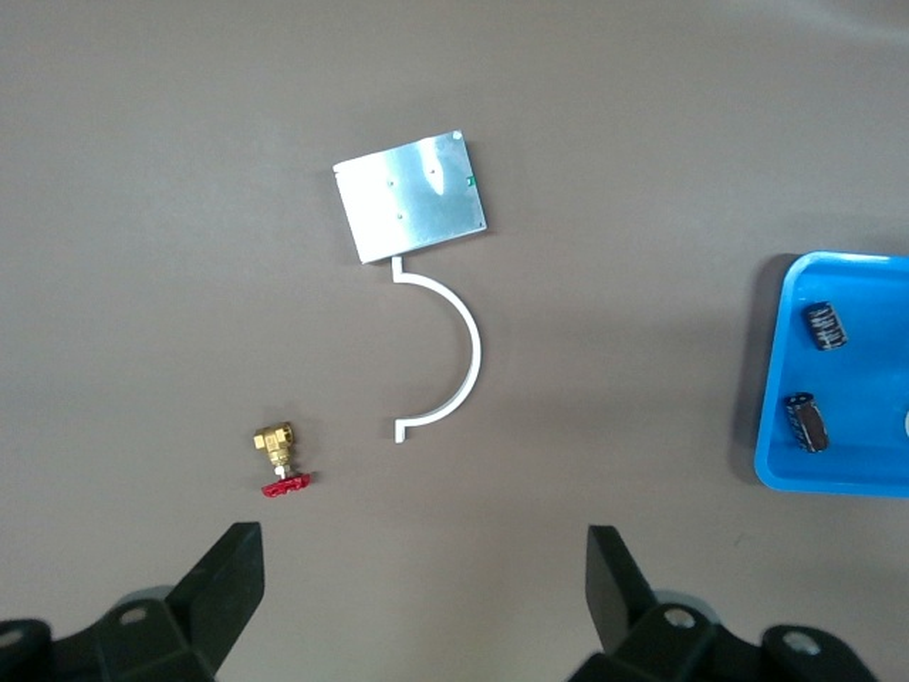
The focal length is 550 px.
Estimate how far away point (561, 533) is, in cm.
64.0
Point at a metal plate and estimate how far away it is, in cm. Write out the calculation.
Pixel: (412, 198)
Edge pixels: (348, 214), (473, 179)
Size in the image = √((473 − 348)² + (214 − 179)²) = 130 px
Real size ≈ 12.8 cm
Depth = focal length × real size / size in the image = 550 × 12.8 / 130 = 54.2 cm
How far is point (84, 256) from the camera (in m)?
0.576
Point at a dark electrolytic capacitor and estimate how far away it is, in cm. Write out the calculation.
Pixel: (806, 419)
Edge pixels: (795, 393), (816, 451)
Size in the image = √((816 − 795)² + (451 − 393)²) = 62 px
Real size ≈ 6.7 cm
Depth = focal length × real size / size in the image = 550 × 6.7 / 62 = 59.4 cm
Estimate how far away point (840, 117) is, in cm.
57.6
